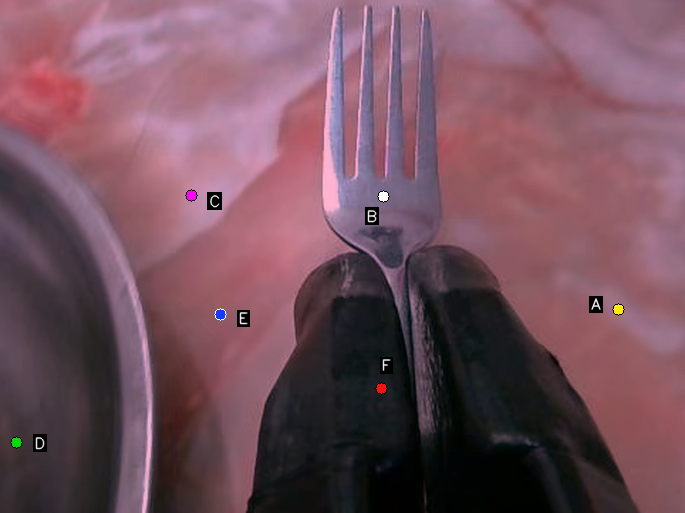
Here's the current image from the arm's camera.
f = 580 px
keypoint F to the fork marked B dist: 7cm
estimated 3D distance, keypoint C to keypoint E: 4cm
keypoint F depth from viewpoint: 6cm
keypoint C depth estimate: 15cm
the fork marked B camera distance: 13cm
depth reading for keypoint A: 13cm
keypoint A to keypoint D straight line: 13cm
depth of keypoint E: 13cm
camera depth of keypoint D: 12cm
